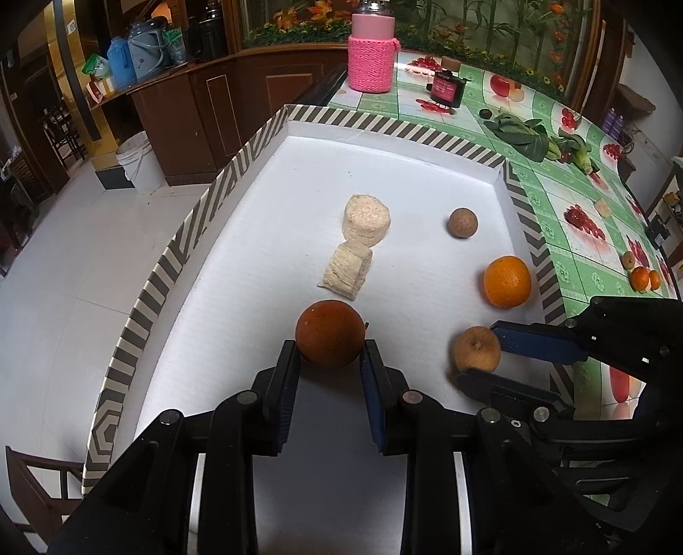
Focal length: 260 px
If a push sent the orange located at (506, 276) sliding toward the brown fruit located at (331, 330), which direction would it head from the camera's viewpoint, right or left?
left
If the brown fruit located at (331, 330) stays put and the orange located at (506, 276) is nudged sideways toward it, is the orange located at (506, 276) nudged right or left?
left
